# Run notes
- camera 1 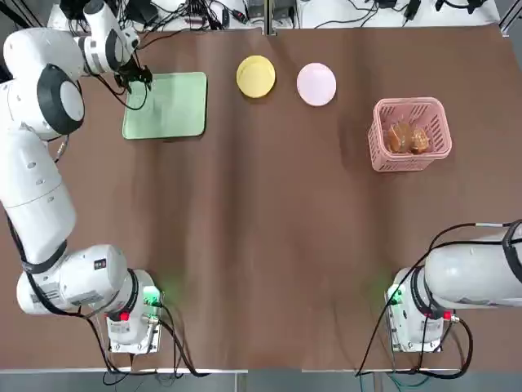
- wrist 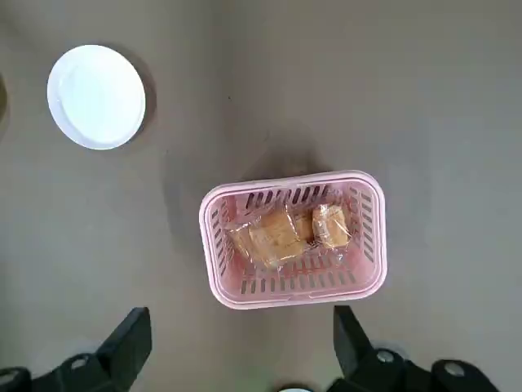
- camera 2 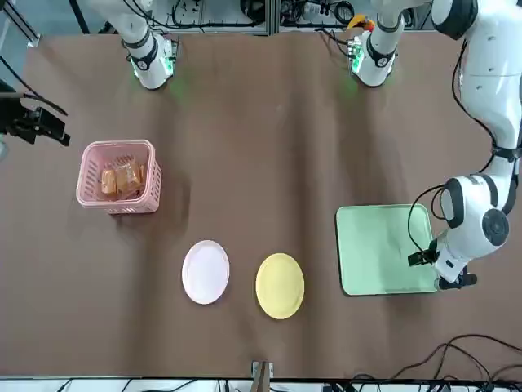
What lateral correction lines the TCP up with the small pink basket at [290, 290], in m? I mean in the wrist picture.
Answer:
0.053 to the right
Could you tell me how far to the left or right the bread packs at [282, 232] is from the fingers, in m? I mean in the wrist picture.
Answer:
0.038 to the right
